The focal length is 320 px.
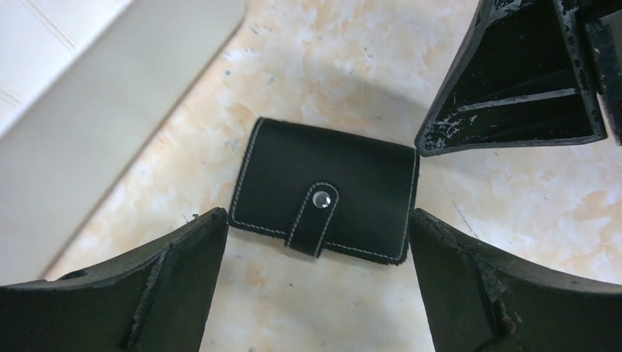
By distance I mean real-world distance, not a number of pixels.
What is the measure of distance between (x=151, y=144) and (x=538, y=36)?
0.226m

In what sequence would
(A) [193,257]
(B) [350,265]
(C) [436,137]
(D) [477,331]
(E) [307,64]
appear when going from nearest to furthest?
(D) [477,331], (A) [193,257], (C) [436,137], (B) [350,265], (E) [307,64]

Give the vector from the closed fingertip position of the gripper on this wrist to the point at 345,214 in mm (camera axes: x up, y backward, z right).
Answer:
(-2, -30, 17)

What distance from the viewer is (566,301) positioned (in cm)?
5.4

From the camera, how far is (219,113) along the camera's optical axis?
228 mm

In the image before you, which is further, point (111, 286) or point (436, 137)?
point (436, 137)

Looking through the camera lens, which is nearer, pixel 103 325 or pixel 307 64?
pixel 103 325

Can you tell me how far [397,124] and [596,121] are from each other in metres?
0.116

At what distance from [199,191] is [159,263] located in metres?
0.127

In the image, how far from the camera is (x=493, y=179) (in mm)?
206

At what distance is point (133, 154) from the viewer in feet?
0.688

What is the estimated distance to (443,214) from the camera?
0.198 metres

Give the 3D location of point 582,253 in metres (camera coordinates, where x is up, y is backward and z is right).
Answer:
(-0.046, -0.188, 0.160)

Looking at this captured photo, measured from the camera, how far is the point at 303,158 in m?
0.191

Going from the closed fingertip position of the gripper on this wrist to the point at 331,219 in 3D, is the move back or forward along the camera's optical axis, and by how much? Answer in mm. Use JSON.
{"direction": "forward", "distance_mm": 27}

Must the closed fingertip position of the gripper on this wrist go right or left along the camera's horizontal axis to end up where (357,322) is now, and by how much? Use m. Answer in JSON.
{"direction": "right", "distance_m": 0.023}

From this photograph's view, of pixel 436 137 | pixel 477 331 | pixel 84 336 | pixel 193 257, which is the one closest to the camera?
pixel 84 336

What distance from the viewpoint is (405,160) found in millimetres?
190

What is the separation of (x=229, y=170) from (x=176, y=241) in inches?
4.49

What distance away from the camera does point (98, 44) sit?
6.06 inches

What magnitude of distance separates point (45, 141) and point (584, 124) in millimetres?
237

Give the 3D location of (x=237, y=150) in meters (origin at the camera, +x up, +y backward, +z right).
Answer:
(0.017, -0.217, -0.054)

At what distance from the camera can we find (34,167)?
0.503 ft

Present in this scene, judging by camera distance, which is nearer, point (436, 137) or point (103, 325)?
point (103, 325)

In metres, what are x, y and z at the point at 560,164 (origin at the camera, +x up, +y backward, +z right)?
(0.008, -0.208, 0.162)

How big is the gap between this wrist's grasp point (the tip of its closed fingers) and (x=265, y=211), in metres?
0.044

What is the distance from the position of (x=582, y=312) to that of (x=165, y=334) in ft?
0.321
